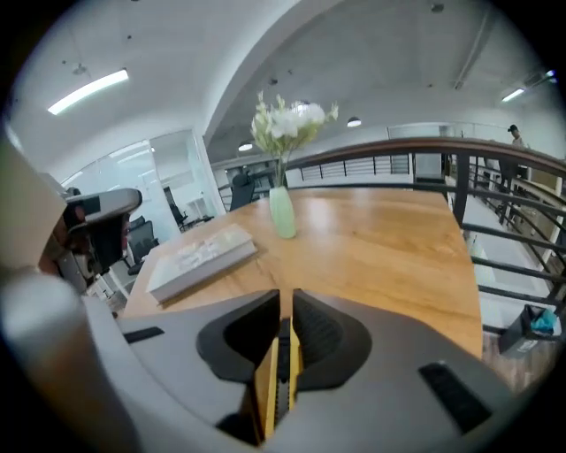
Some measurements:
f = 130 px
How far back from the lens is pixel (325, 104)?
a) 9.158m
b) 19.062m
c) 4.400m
c
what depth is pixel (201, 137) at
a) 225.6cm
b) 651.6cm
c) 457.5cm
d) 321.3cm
a
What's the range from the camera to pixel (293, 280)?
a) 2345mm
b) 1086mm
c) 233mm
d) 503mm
c
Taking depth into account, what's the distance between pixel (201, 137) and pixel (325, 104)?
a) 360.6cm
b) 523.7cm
b
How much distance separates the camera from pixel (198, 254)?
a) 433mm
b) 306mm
b
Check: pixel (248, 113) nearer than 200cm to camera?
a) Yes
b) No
b
